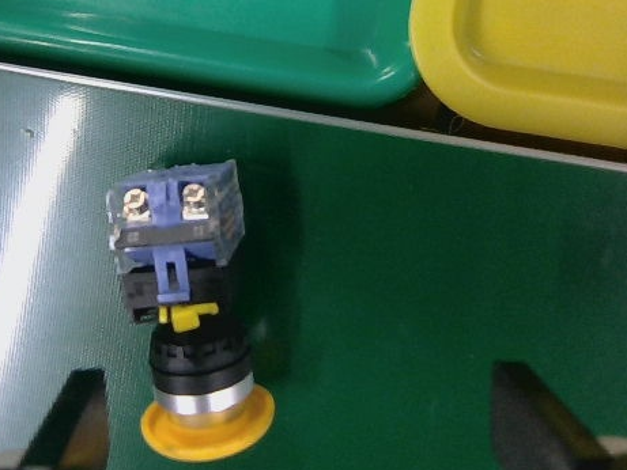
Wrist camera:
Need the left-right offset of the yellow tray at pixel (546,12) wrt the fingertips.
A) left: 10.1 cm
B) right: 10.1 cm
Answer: B
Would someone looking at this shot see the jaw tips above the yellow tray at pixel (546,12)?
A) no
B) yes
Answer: A
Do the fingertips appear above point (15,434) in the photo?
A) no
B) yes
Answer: B
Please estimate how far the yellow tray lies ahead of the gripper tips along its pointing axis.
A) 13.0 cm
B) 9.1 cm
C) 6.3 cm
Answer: B
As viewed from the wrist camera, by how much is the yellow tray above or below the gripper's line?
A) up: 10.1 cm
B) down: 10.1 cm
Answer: A
